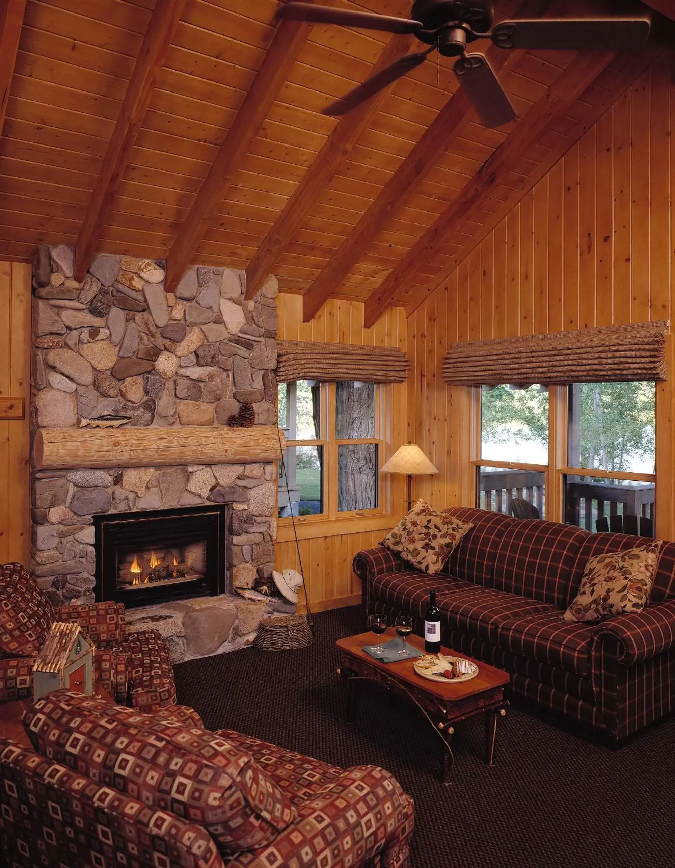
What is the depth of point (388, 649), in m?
3.42
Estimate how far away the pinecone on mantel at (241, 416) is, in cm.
490.6
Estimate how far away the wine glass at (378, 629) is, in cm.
344.5
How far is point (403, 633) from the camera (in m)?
3.39
